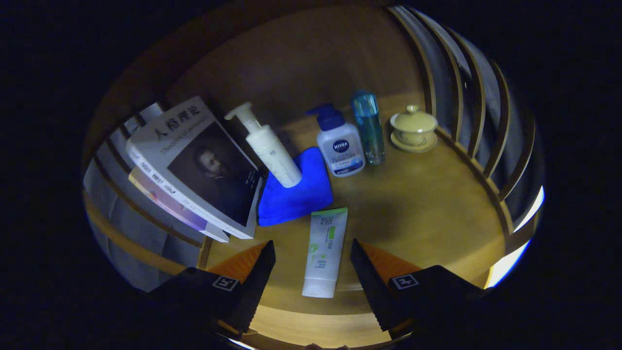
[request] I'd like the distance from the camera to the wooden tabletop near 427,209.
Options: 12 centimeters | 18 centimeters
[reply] 18 centimeters
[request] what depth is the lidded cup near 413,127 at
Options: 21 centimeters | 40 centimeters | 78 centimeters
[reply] 21 centimeters
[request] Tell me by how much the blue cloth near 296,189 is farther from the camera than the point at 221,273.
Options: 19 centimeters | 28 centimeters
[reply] 19 centimeters
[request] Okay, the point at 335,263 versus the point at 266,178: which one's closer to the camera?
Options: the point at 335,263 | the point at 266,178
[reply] the point at 335,263
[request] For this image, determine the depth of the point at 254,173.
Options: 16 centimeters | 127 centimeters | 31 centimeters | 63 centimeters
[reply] 31 centimeters
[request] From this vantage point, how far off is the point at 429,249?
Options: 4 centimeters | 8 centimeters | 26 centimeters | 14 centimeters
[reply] 14 centimeters
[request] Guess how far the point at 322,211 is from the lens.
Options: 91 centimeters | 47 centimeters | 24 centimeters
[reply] 24 centimeters
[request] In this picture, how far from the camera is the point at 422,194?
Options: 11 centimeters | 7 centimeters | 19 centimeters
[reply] 19 centimeters
